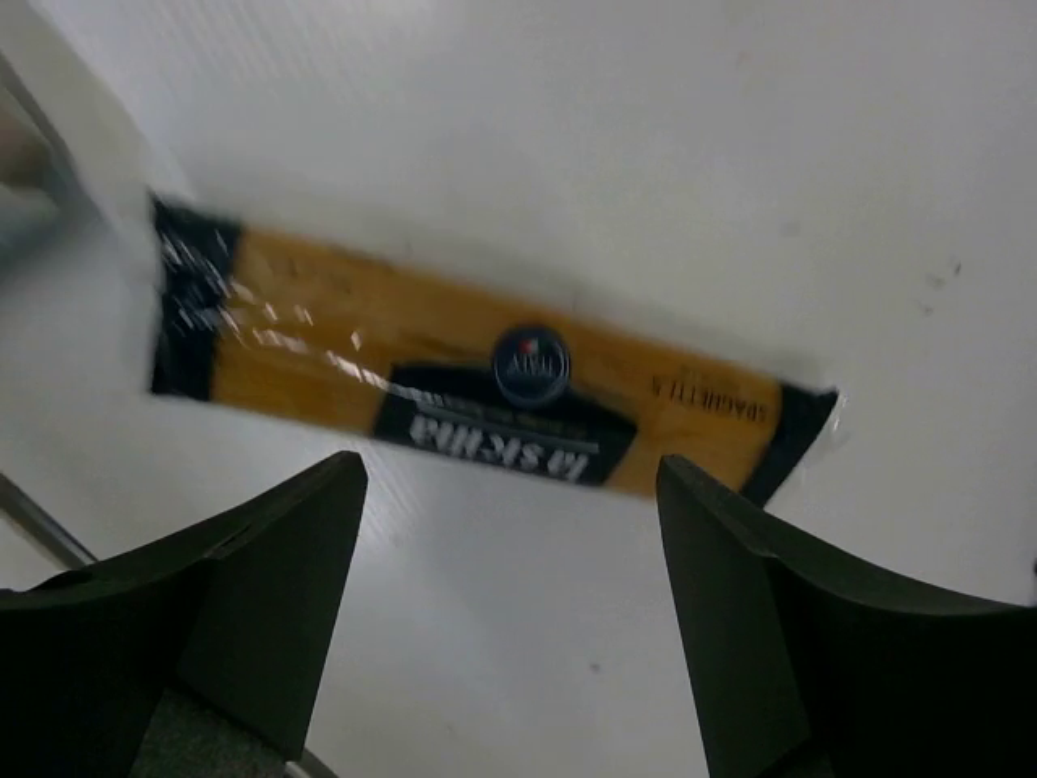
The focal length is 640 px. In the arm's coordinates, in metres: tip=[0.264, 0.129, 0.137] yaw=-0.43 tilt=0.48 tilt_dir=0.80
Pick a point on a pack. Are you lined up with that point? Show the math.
Pack: at (486, 389)
Spot straight below the gripper: (474, 329)
Gap right in the image ≈ 0.004 m
Gap up in the image ≈ -0.022 m
Image right, in the arm's axes = (cos(yaw), sin(yaw)) = (cos(-0.43), sin(-0.43)) = (0.909, -0.417)
Image up, in the arm's axes = (-sin(yaw), cos(yaw)) = (0.417, 0.909)
Move = gap right * image right + gap up * image up = 0.004 * (0.909, -0.417) + (-0.022) * (0.417, 0.909) = (-0.006, -0.022) m
New position = tip + move = (0.264, 0.129) + (-0.006, -0.022) = (0.258, 0.107) m
Length of the move = sqrt((-0.006)^2 + (-0.022)^2) = 0.023 m
Lined up (within 0.02 m)? 0.023 >= 0.02, so no
